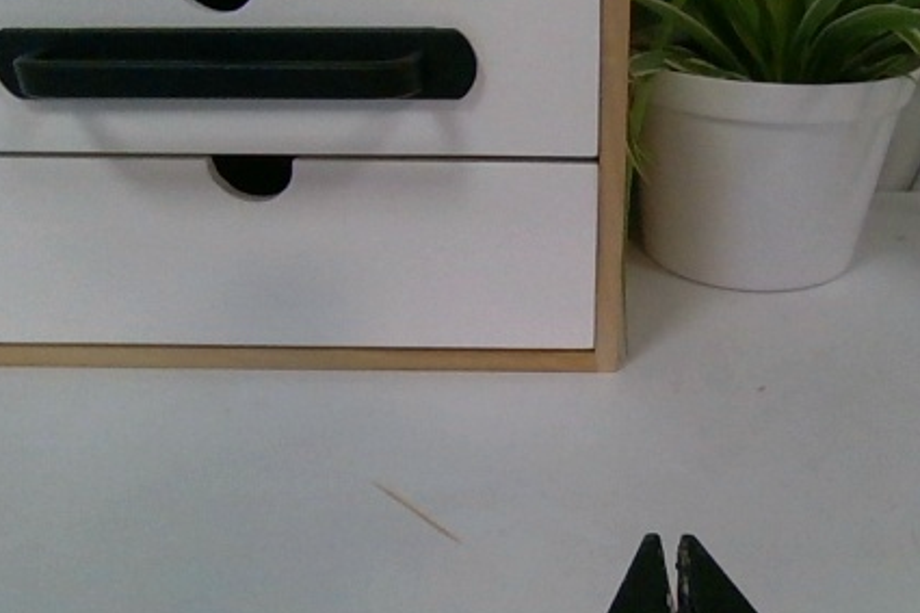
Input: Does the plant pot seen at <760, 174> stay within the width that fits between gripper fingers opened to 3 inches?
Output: no
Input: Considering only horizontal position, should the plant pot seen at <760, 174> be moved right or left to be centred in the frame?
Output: left
